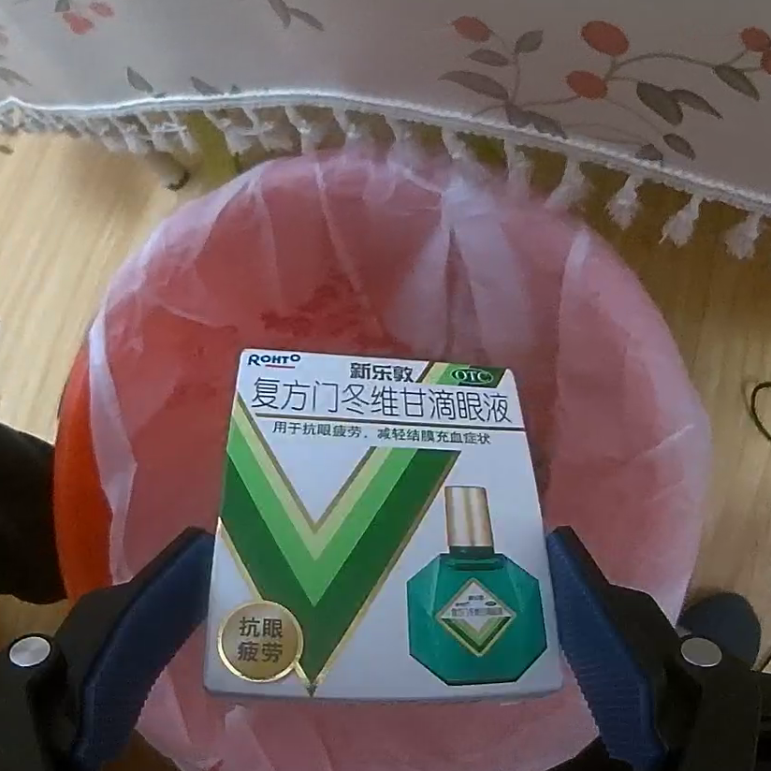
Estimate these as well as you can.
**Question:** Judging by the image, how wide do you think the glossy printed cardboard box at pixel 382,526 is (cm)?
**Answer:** 6.7 centimetres

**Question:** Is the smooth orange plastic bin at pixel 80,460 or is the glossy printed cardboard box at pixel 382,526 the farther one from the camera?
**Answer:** The smooth orange plastic bin

